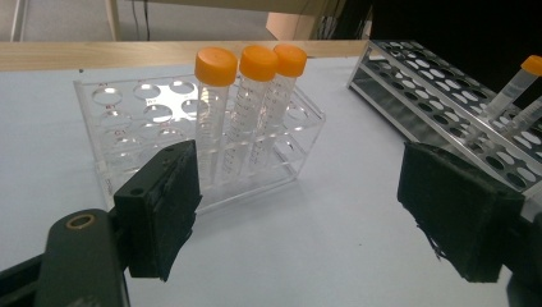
**Question:** The smooth matt orange cap at (292, 55) — how wide is it in reality? Report lengths in meters. Answer in a sentence.
**Answer:** The real-world width of the smooth matt orange cap at (292, 55) is close to 0.016 m.

**Question:** Using depth, how far is the smooth matt orange cap at (292, 55) from the orange-capped tube at (215, 70)? Report lengths in meters. Answer in a sentence.
**Answer:** The 3D distance between the smooth matt orange cap at (292, 55) and the orange-capped tube at (215, 70) comes to 0.050 m.

